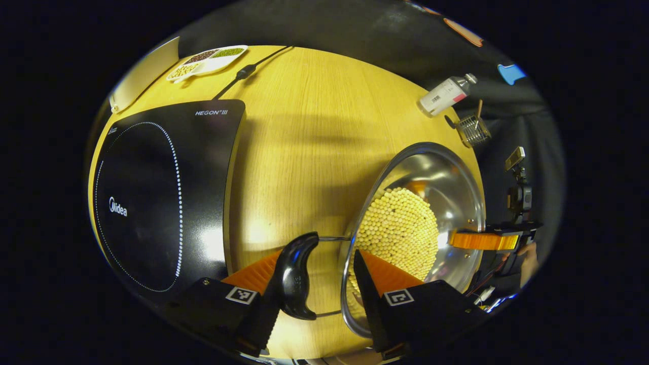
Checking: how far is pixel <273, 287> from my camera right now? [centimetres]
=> 7.8 cm
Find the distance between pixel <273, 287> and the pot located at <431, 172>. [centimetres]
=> 22.2 cm
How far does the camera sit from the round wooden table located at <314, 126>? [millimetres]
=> 192 mm
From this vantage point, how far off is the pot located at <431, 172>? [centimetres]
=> 18.2 cm
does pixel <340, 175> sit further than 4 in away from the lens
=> Yes
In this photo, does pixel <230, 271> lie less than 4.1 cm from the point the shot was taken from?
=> No
